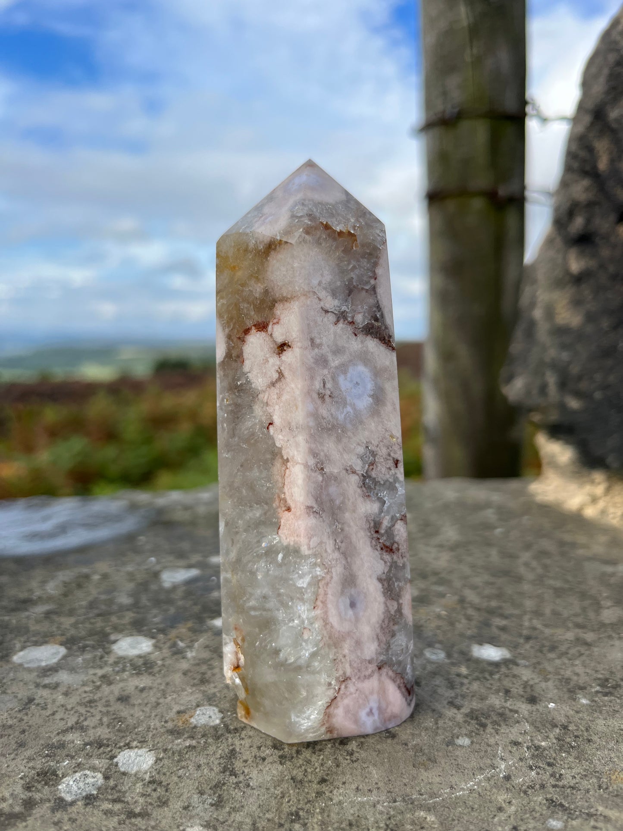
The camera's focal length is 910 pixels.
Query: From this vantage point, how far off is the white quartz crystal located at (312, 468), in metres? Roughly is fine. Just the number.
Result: 0.14
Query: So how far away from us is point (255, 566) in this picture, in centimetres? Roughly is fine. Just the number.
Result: 14
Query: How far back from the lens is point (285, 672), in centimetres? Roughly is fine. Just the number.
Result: 14
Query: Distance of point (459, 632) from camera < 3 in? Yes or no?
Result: no
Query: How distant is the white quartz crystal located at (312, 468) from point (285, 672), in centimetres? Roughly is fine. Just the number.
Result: 3
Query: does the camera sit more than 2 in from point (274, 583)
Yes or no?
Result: yes
